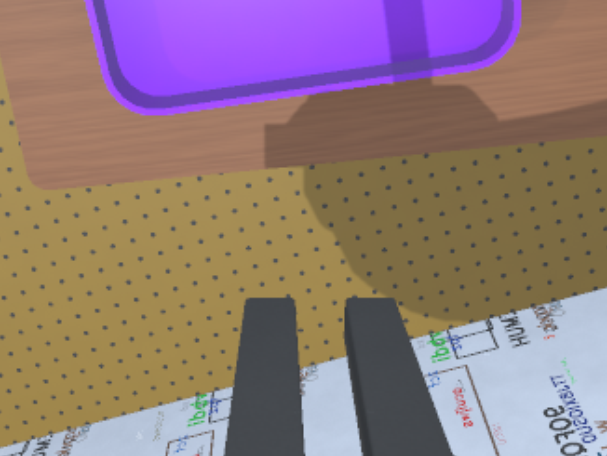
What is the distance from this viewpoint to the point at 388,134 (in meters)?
0.48

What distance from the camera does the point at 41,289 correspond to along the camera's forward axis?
1.708 feet

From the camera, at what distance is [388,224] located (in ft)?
1.66

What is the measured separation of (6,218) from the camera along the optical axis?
1.634 feet

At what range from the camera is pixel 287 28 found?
0.45 m

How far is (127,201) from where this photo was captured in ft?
1.62

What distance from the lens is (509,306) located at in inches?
21.05
